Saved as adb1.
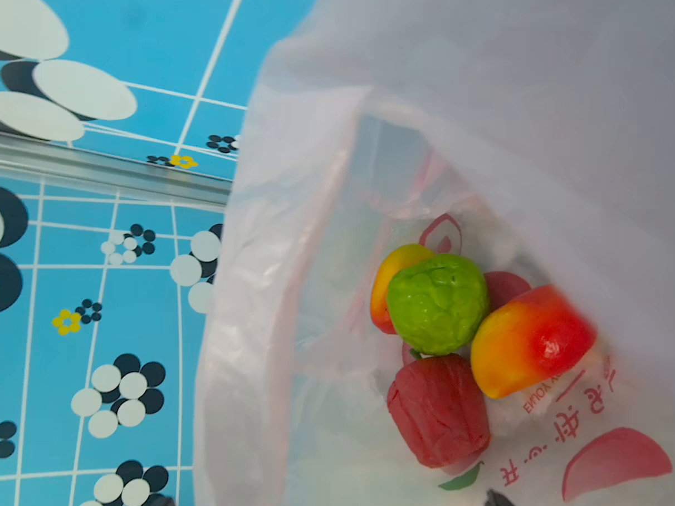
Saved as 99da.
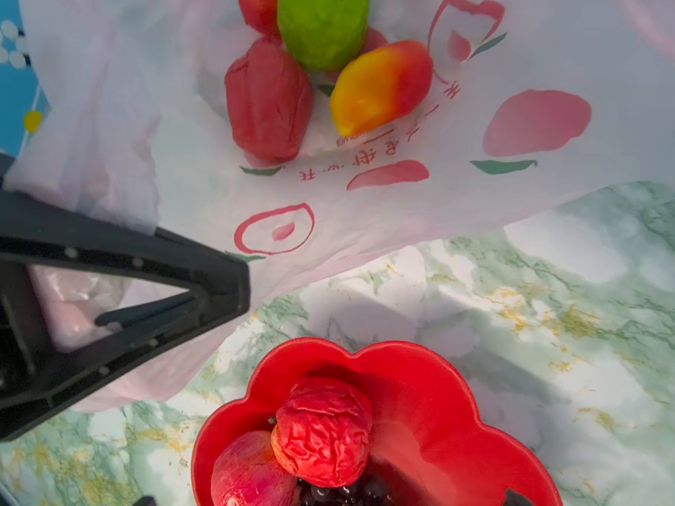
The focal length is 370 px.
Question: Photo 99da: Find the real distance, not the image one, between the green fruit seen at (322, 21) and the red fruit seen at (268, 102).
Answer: About 2.6 inches, straight-line.

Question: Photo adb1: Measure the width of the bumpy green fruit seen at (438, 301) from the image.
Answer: 2.8 inches

